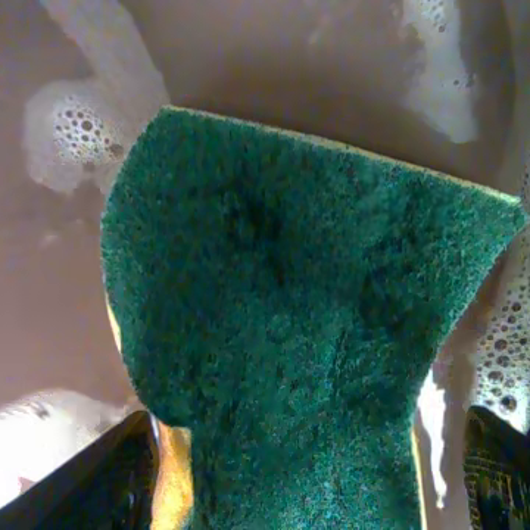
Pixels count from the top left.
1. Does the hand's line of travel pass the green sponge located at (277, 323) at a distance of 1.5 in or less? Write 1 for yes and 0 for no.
1
